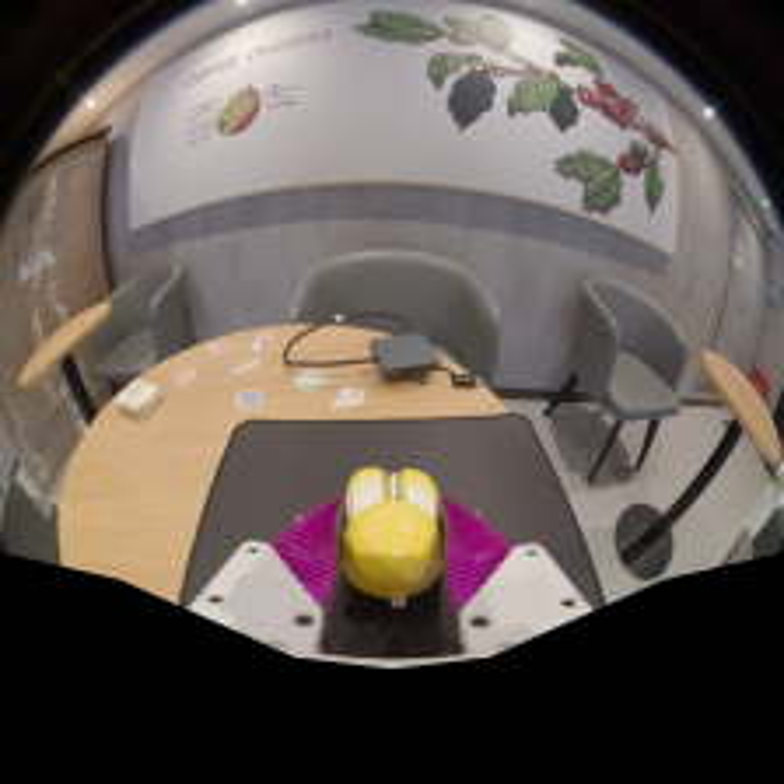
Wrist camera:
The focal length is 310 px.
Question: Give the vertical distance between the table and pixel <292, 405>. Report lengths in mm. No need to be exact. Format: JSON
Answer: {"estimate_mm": 0}

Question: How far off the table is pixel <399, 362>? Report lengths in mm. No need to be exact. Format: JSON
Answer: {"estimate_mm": 29}

